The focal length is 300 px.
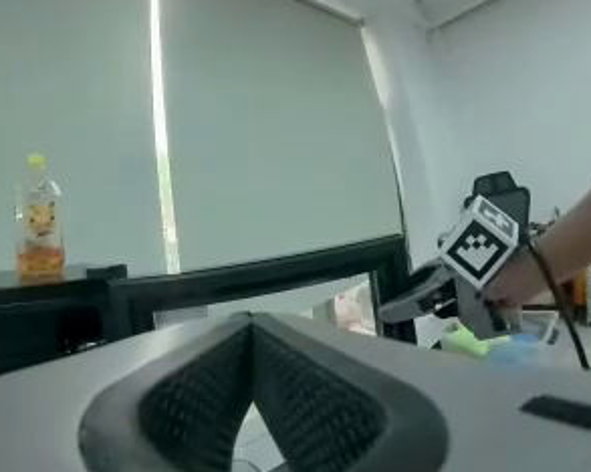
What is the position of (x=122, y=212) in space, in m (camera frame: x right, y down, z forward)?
(-0.627, -0.065, 1.002)

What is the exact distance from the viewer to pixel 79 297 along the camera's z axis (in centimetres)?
32.6

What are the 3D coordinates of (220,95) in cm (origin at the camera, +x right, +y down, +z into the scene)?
(-33.8, -64.6, 127.9)

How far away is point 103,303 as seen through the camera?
33.9 cm

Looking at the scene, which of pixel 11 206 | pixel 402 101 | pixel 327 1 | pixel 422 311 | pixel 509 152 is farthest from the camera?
pixel 509 152

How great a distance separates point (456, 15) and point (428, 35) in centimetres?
35.3

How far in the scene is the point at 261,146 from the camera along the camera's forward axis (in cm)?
142.4

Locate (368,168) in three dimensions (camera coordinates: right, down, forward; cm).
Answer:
(49.0, -43.5, 200.1)

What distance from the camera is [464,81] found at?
8.308 ft

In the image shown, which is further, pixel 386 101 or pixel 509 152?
pixel 509 152

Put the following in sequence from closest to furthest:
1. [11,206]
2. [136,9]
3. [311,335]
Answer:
[311,335], [11,206], [136,9]

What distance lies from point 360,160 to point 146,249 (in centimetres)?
142.7

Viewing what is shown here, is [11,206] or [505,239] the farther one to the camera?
[11,206]

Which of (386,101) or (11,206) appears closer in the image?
(11,206)

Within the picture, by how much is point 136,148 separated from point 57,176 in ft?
1.03

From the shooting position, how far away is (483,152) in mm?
2569

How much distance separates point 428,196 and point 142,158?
1906mm

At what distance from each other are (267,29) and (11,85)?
135.6cm

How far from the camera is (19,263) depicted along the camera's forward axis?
0.36m

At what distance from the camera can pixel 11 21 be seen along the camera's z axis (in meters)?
0.65

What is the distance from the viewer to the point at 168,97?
1.11m

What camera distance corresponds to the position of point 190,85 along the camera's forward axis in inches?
46.38

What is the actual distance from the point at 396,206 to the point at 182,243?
158.7 centimetres
